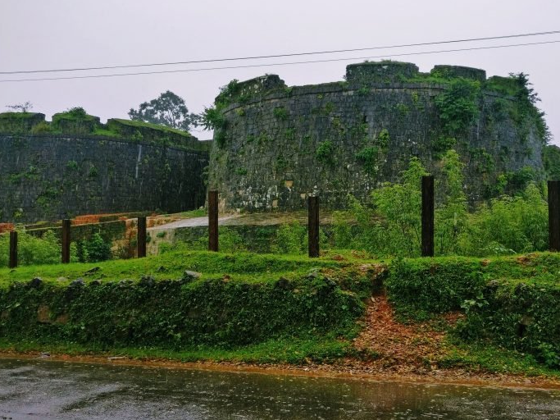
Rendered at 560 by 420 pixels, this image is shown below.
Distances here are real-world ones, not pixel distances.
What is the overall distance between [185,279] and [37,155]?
20626 millimetres

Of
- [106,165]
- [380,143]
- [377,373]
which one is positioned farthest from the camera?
[106,165]

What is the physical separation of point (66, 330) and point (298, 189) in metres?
11.6

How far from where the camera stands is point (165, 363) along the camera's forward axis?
7756 millimetres

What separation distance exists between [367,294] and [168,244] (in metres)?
11.5

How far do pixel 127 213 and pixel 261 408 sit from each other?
21597mm

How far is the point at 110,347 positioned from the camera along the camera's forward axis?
28.1 feet

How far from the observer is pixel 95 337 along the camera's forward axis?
879 centimetres

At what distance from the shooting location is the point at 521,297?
6.80m

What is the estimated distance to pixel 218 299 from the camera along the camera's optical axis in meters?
8.23

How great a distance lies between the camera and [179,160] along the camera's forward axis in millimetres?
29333

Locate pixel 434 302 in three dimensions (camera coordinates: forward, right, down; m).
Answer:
(7.57, 2.17, 1.29)

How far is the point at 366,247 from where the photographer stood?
37.7ft

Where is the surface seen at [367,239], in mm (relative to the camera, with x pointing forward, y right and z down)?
(11616, 1874, 638)

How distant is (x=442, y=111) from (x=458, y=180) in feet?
25.5

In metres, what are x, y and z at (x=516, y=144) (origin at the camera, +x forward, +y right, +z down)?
(19.42, 8.59, -2.37)

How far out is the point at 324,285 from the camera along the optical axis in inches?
311

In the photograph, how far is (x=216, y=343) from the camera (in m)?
7.97

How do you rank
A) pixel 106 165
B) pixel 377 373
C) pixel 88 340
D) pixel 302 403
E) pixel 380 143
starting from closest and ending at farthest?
pixel 302 403
pixel 377 373
pixel 88 340
pixel 380 143
pixel 106 165

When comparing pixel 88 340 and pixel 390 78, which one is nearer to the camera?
pixel 88 340

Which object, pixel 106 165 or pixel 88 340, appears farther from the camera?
pixel 106 165

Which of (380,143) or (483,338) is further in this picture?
(380,143)

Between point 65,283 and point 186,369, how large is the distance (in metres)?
3.49
